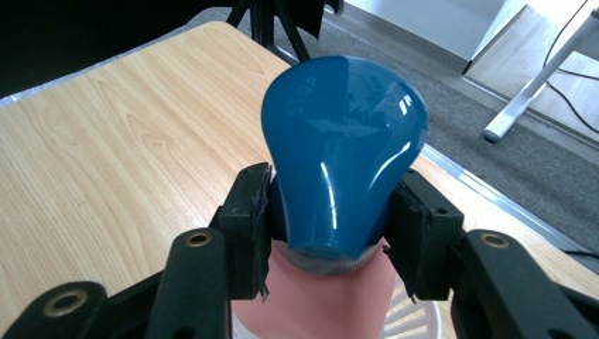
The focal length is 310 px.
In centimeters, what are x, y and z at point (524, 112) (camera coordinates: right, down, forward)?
(96.4, -24.6, 129.2)

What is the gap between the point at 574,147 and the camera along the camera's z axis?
47.07 inches

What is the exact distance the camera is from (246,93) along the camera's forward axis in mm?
381

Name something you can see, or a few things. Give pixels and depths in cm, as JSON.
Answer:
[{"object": "blue bulb", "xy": [344, 160], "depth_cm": 7.2}, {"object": "pink holder", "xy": [318, 300], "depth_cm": 8.7}]

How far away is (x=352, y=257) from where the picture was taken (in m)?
0.071

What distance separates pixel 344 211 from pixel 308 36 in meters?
1.625

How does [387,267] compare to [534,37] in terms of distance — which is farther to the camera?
[534,37]

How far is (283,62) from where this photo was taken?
1.381 feet

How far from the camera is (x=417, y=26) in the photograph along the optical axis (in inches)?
56.04

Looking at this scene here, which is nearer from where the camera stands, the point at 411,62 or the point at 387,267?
the point at 387,267

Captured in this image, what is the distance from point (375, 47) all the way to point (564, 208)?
1030 millimetres

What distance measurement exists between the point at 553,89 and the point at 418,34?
0.652m

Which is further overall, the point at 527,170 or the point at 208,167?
the point at 527,170

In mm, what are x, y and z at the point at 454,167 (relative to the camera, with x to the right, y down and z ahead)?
(565, -10, 1105)

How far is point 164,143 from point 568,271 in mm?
408

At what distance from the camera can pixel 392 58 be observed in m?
1.460

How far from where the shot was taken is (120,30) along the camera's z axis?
3.378 feet

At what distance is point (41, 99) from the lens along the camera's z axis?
35.6 centimetres
